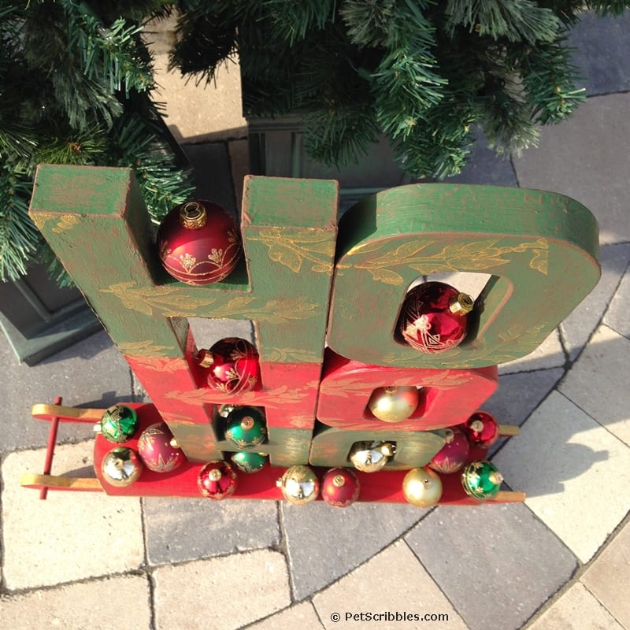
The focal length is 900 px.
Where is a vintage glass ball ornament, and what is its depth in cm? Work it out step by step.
Pixel: (198, 242)
Opposite edges: (173, 208), (224, 277)
Size in pixels = sqrt((224 - 173)^2 + (277 - 208)^2) = 86 px
Actual size ≈ 6.9 cm
Depth = focal length * actual size / size in pixels = 900 * 6.9 / 86 = 72.2 cm
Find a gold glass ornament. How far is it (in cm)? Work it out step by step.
Pixel: (394, 403)
Opposite edges: (368, 406), (419, 399)
Size in pixels = sqrt((419 - 368)^2 + (406 - 399)^2) = 51 px
Actual size ≈ 5.3 cm
Depth = focal length * actual size / size in pixels = 900 * 5.3 / 51 = 93.5 cm
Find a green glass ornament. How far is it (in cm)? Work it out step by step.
Pixel: (481, 479)
Opposite edges: (464, 469), (498, 490)
Size in pixels = sqrt((498 - 464)^2 + (490 - 469)^2) = 40 px
Actual size ≈ 5.0 cm
Depth = focal length * actual size / size in pixels = 900 * 5.0 / 40 = 112.5 cm
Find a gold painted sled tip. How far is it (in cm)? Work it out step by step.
Pixel: (61, 483)
Opposite edges: (20, 479), (102, 487)
Size in pixels = sqrt((102 - 20)^2 + (487 - 479)^2) = 82 px
Actual size ≈ 10.5 cm
Depth = focal length * actual size / size in pixels = 900 * 10.5 / 82 = 115.2 cm
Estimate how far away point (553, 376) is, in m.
1.298
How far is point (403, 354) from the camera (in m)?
0.810
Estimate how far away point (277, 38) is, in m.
0.959
